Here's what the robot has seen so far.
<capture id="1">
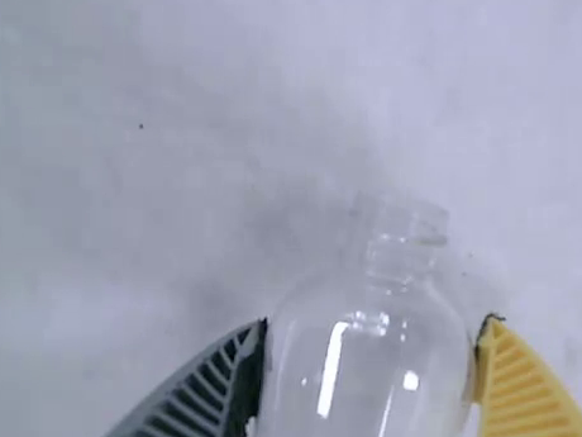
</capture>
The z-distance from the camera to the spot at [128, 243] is 13 centimetres.
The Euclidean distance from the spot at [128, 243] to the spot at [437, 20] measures 8 centimetres.
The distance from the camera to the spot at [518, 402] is 10 centimetres.
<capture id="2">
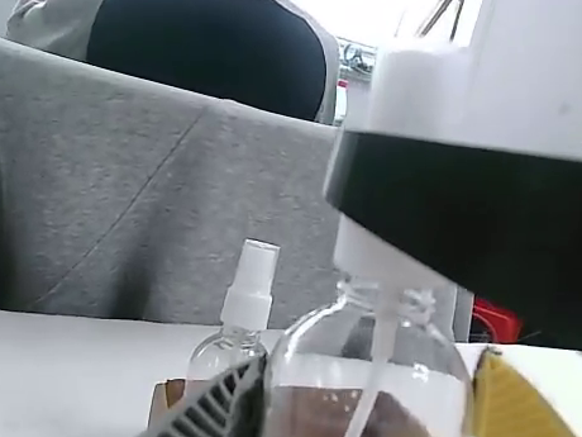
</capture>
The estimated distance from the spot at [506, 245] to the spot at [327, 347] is 4 centimetres.
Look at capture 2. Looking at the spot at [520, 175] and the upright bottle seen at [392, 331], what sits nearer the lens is the spot at [520, 175].
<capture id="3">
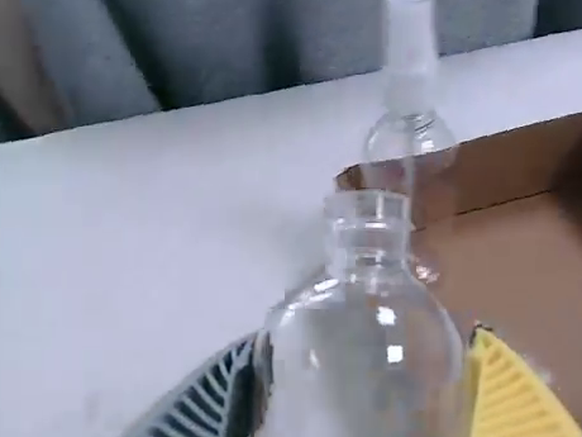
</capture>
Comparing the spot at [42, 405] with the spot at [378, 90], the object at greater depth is the spot at [378, 90].
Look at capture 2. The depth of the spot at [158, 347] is 49 centimetres.
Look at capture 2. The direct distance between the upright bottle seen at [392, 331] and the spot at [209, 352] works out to 21 centimetres.
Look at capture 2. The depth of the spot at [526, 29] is 270 centimetres.
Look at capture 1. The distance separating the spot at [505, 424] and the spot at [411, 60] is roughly 8 centimetres.
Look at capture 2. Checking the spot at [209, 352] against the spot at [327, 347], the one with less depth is the spot at [327, 347].
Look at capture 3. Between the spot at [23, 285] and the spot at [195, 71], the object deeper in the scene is the spot at [195, 71].
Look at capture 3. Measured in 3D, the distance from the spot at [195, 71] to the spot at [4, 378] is 28 centimetres.
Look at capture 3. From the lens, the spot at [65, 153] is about 47 centimetres away.
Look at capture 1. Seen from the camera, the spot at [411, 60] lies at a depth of 12 centimetres.
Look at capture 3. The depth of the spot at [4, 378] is 32 centimetres.
